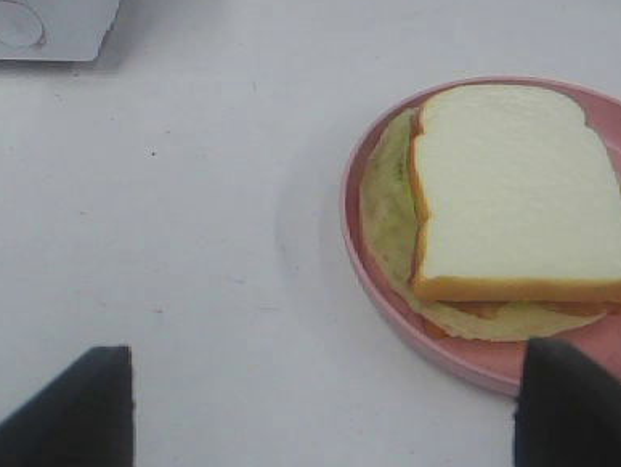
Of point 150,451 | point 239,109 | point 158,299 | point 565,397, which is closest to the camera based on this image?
point 565,397

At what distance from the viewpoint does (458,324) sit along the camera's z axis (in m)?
0.39

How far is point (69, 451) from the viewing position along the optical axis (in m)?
0.09

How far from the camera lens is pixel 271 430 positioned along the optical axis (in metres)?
0.38

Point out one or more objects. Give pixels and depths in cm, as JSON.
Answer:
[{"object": "sandwich", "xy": [519, 207], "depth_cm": 39.6}]

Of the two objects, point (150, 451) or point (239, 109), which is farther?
point (239, 109)

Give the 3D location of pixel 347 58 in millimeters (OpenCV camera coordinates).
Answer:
(26, -121, 550)

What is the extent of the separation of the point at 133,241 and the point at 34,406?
1.180 ft

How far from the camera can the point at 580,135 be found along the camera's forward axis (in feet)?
1.39

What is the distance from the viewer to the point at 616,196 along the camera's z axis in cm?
40.1

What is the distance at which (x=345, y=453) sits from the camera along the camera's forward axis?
37.6 centimetres

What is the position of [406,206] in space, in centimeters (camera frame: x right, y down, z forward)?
(5.2, -1.5, 43.1)

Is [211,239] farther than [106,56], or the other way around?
[106,56]

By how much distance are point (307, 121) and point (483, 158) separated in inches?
5.40

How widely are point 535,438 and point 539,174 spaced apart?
312 mm

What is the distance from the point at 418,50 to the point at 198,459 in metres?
0.32

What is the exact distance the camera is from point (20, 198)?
18.52 inches

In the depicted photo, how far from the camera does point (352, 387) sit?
39.7 centimetres
